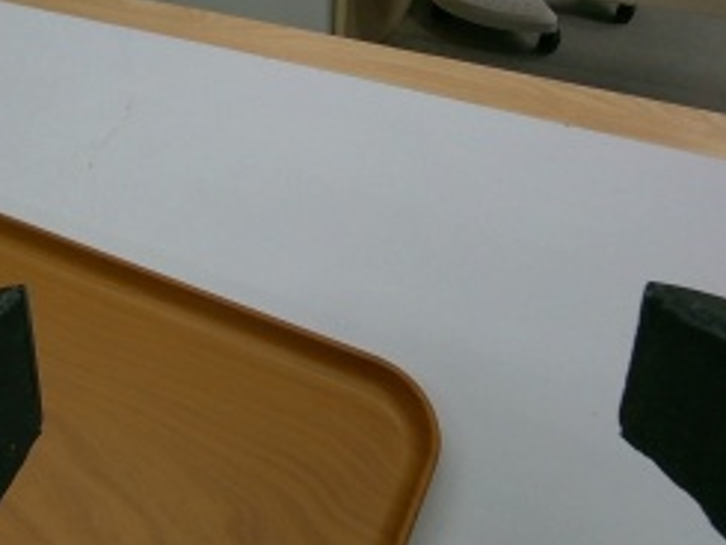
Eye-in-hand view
What is the distance between the camera and the surface at (x=425, y=416) (cm)? Use a full sentence.
Relative to the camera, the surface at (x=425, y=416) sits at a depth of 22.9 cm.

Looking at this photo, what's the depth of the surface at (x=531, y=81) (cm)? Use a full sentence.
Looking through the camera, the surface at (x=531, y=81) is about 46.7 cm away.

is the surface at (x=662, y=146) further away than 94 cm from cam
no

Which is closest to the camera between the surface at (x=128, y=510) and the surface at (x=481, y=279)? Use a full sentence.
Comparing the surface at (x=128, y=510) and the surface at (x=481, y=279), the smaller distance from the camera belongs to the surface at (x=128, y=510).

